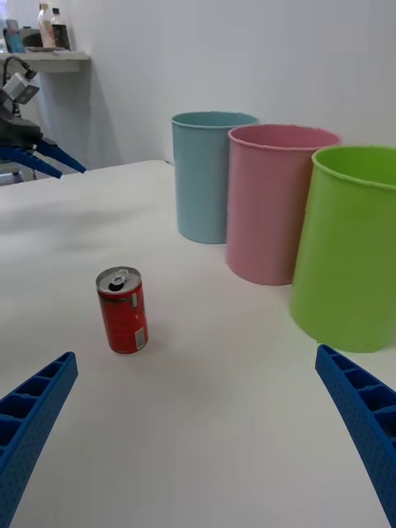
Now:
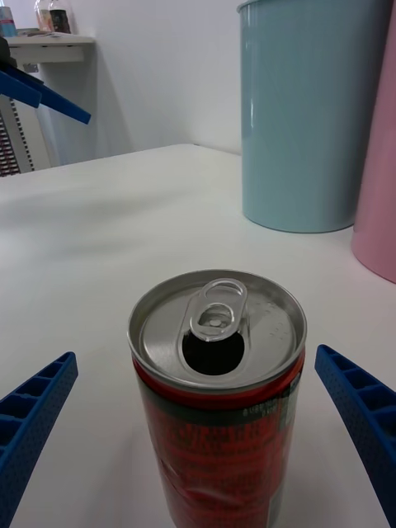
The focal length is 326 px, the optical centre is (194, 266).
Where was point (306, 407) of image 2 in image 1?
[168, 321]
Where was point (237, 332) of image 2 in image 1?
[123, 283]
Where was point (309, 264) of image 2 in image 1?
[200, 262]
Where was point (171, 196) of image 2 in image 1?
[136, 211]
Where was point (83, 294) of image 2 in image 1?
[78, 272]
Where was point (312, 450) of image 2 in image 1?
[164, 334]
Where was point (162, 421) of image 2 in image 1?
[102, 304]
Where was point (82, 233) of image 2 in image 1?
[77, 235]
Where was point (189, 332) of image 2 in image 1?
[111, 283]
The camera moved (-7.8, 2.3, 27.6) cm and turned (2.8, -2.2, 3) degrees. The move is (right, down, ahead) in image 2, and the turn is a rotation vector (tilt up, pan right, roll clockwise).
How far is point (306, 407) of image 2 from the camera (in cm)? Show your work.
In image 1: (168, 321)
Lens distortion: small
Corrected for the turn = (168, 321) rotated by (-2.8, 2.2, -3) degrees = (184, 338)
Disparity in x = 184 − 306 = -122 px
Pixels from centre = 184 − 194 = -10 px
Depth = (focal length × move right − pixels from centre × move ahead) / disparity = (326 × (-7.8) − (-10) × 27.6) / (-122) = (-2542.8 − (-276)) / (-122) = -2266.8 / (-122) = 18.6 cm
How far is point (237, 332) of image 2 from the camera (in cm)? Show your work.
In image 1: (123, 283)
Lens distortion: small
Corrected for the turn = (123, 283) rotated by (-2.8, 2.2, -3) degrees = (137, 302)
Disparity in x = 137 − 237 = -100 px
Pixels from centre = 137 − 194 = -57 px
Depth = (focal length × move right − pixels from centre × move ahead) / disparity = (326 × (-7.8) − (-57) × 27.6) / (-100) = (-2542.8 − (-1573.2)) / (-100) = -969.6 / (-100) = 9.7 cm
